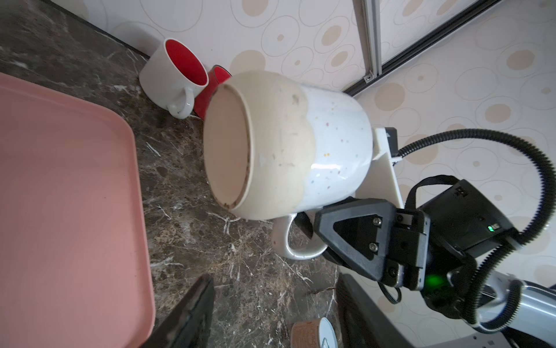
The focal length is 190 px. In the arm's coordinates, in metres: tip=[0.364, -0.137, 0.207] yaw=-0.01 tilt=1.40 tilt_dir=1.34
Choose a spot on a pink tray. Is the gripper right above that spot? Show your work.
Pink tray: at (78, 299)
Going straight down, the gripper lands at: (102, 342)
Error right in the image: about -0.034 m
Error up in the image: about 0.025 m
Image right, in the arm's axes = (cos(yaw), sin(yaw)) = (cos(-0.01), sin(-0.01)) = (1.000, -0.010)
Image up, in the arm's axes = (-sin(yaw), cos(yaw)) = (0.010, 1.000)
Move = error right * image right + error up * image up = -0.034 * (1.000, -0.010) + 0.025 * (0.010, 1.000) = (-0.034, 0.025) m
Target = tip + move = (0.364, -0.137) + (-0.034, 0.025) = (0.330, -0.112) m
Length of the move = sqrt((-0.034)^2 + 0.025^2) = 0.042 m
Lined up (within 0.02 m)? 0.042 >= 0.02, so no
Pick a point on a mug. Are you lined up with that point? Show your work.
Mug: at (288, 134)
Going straight down, the gripper lands at: (102, 342)
Error right in the image: about -0.036 m, after correcting for the viewing angle (in raw pixels, the point is right of the landing spot)
Error up in the image: about 0.045 m
Image right, in the arm's axes = (cos(yaw), sin(yaw)) = (cos(-0.01), sin(-0.01)) = (1.000, -0.010)
Image up, in the arm's axes = (-sin(yaw), cos(yaw)) = (0.010, 1.000)
Move = error right * image right + error up * image up = -0.036 * (1.000, -0.010) + 0.045 * (0.010, 1.000) = (-0.036, 0.045) m
Target = tip + move = (0.364, -0.137) + (-0.036, 0.045) = (0.328, -0.092) m
Length of the move = sqrt((-0.036)^2 + 0.045^2) = 0.058 m
Lined up (within 0.02 m)? 0.058 >= 0.02, so no
